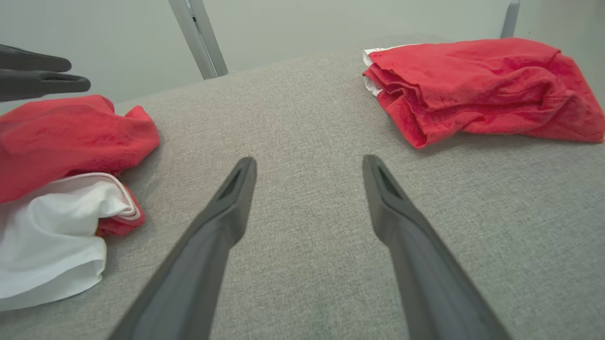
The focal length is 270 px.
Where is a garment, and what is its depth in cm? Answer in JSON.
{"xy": [27, 249], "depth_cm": 15.7}
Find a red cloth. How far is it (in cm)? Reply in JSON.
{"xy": [497, 85], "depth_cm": 19.5}
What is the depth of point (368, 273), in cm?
15.7
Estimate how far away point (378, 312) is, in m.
0.14
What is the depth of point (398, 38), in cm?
41.9
